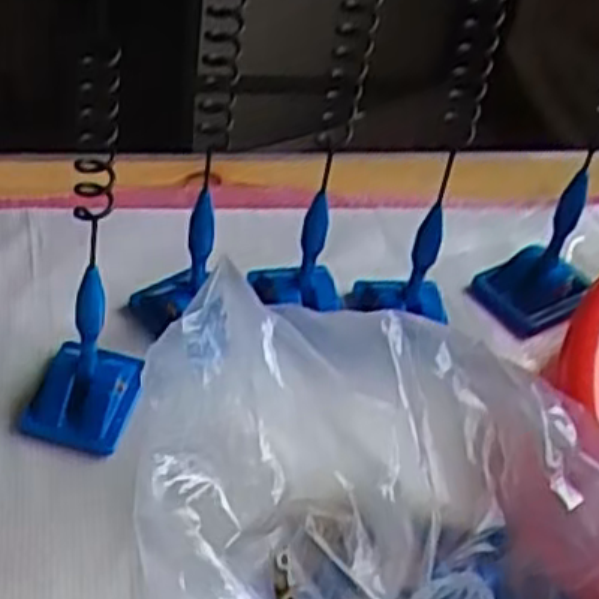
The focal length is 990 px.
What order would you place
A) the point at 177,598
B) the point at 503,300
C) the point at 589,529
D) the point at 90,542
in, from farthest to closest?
the point at 503,300 → the point at 90,542 → the point at 589,529 → the point at 177,598

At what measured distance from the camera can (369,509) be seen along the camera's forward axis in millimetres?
278

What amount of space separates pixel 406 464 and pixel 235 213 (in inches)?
7.71

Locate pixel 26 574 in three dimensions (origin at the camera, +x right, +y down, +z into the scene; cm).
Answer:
(-8.3, 8.4, 29.1)

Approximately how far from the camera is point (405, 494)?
0.915 ft

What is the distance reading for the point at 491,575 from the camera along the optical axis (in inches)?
11.42

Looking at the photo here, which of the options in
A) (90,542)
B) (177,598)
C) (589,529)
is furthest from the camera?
(90,542)

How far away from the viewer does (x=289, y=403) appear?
310mm

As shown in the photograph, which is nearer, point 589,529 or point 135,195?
point 589,529

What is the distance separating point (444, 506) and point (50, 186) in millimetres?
235

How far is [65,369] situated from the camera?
0.341 metres

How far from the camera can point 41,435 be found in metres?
0.331

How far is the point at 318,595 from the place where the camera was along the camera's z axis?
0.870 feet

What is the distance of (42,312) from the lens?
1.215ft

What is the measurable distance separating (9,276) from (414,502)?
195 millimetres

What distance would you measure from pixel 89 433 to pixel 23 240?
110mm

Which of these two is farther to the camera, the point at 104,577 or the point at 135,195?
the point at 135,195

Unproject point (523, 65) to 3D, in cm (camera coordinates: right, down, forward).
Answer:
(27.2, -28.7, 127.3)

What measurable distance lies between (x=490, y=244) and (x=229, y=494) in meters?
0.222

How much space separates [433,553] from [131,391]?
121 mm

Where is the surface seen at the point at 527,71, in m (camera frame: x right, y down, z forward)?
(0.279, -0.281, 1.279)

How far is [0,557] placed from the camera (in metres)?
0.294

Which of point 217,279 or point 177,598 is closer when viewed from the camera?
point 177,598
